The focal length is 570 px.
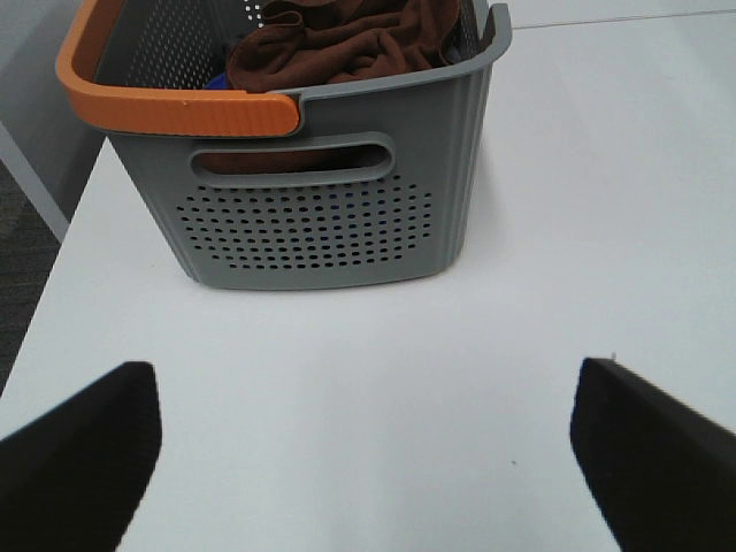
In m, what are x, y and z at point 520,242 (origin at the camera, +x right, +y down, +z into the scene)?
(0.128, -0.007, 0.473)

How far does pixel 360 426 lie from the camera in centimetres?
37.8

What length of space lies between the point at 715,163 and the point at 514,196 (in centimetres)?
18.6

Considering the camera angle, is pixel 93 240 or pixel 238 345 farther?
pixel 93 240

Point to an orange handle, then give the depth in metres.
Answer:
(173, 109), 0.303 metres

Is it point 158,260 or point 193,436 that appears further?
point 158,260

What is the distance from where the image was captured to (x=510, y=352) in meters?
0.407

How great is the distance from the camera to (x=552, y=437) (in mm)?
366

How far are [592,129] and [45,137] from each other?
0.571 metres

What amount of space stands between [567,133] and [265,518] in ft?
1.422

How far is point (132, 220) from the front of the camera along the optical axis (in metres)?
0.516

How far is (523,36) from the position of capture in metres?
0.679

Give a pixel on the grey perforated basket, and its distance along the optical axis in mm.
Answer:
(332, 219), 379 mm

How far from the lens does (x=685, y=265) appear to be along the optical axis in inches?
17.62

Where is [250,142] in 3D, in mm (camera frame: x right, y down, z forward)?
(-66, -62, 322)

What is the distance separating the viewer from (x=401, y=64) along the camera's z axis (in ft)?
1.456

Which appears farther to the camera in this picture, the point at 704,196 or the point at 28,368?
the point at 704,196

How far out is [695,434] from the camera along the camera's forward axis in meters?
0.087

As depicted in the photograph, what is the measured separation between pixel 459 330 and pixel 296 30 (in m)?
0.275
